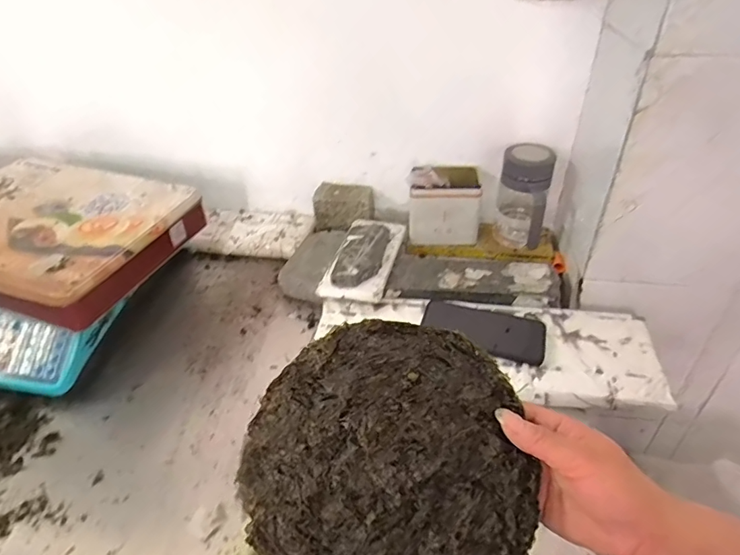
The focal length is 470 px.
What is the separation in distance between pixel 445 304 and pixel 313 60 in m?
0.456

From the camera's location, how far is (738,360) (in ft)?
2.562

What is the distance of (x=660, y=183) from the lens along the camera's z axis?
598 mm

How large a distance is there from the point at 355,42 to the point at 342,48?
0.025 m

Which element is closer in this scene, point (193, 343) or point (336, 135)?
point (193, 343)

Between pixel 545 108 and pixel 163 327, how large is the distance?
0.715m

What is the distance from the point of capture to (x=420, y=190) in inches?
30.23

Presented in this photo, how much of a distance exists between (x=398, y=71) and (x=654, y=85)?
1.311ft

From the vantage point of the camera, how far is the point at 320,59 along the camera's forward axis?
0.773m

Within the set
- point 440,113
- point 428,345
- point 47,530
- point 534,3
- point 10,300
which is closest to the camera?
point 428,345

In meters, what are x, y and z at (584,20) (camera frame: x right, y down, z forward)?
(0.306, -0.368, 0.666)

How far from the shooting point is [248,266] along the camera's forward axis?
0.870m

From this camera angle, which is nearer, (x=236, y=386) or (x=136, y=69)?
(x=236, y=386)

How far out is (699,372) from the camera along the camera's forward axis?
0.799m

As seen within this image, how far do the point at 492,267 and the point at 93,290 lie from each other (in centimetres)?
56.5

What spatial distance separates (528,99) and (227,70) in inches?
20.60

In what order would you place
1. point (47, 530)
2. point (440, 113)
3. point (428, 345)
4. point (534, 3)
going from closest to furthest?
1. point (428, 345)
2. point (47, 530)
3. point (534, 3)
4. point (440, 113)

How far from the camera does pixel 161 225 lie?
678mm

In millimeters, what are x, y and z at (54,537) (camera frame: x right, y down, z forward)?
(-331, 271, 501)

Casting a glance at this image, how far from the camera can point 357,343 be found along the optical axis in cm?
33.8

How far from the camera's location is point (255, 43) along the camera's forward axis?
30.85 inches

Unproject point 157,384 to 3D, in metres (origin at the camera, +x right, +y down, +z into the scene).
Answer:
(-0.295, 0.147, 0.655)

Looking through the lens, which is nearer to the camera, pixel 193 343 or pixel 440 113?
pixel 193 343
